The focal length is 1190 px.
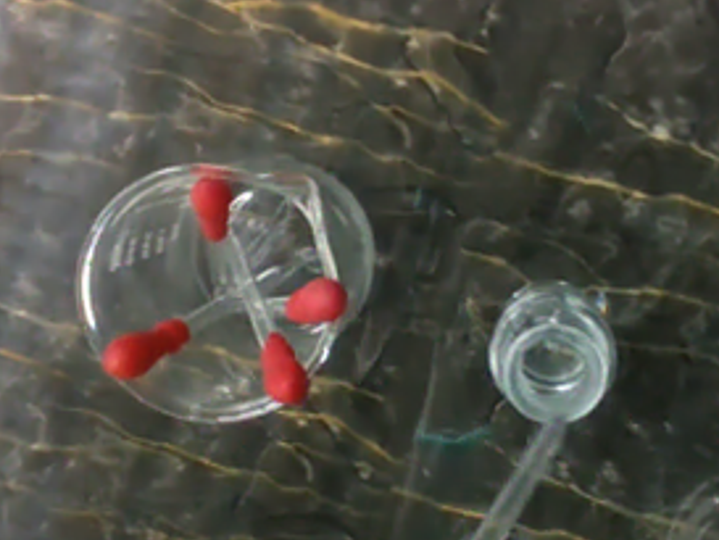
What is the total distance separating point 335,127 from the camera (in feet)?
1.570

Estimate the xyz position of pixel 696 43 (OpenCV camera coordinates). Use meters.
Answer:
(0.128, -0.086, 0.452)

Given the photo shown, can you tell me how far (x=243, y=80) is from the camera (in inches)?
18.95

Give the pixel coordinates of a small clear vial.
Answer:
[546,362]

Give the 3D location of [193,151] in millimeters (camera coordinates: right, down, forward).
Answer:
(-67, -48, 489)

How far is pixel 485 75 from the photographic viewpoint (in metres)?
0.466

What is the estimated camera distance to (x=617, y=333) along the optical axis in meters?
0.472

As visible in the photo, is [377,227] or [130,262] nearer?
[130,262]

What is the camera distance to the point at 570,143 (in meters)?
0.464

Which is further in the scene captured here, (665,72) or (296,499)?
(296,499)

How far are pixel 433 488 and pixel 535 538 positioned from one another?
0.048 metres

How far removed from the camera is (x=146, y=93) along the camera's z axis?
488 millimetres

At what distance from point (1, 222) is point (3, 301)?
0.109 ft

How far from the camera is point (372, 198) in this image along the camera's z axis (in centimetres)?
48.0

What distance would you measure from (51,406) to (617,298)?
0.798 ft

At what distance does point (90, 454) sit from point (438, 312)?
0.535 feet

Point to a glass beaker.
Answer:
[175, 254]

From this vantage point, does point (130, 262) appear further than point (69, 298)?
No

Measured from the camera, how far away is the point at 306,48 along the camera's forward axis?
1.561 ft
